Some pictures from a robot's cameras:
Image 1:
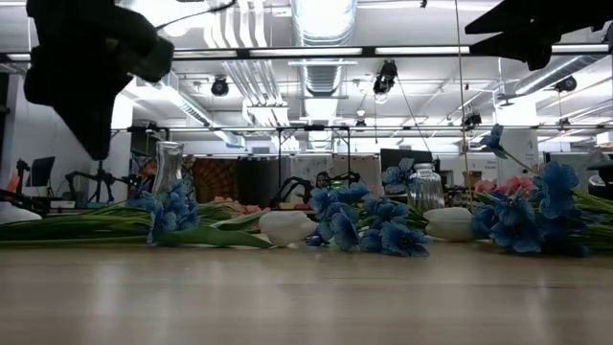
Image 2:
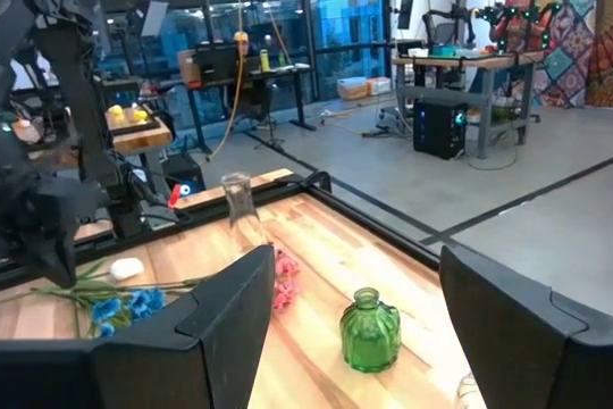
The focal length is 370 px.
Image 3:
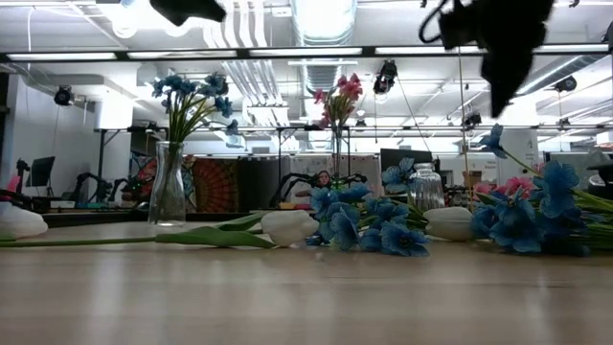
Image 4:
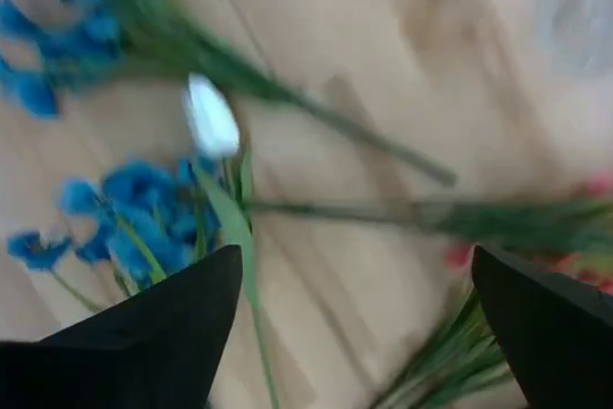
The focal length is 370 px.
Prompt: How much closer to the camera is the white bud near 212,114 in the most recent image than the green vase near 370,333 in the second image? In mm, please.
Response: 149 mm

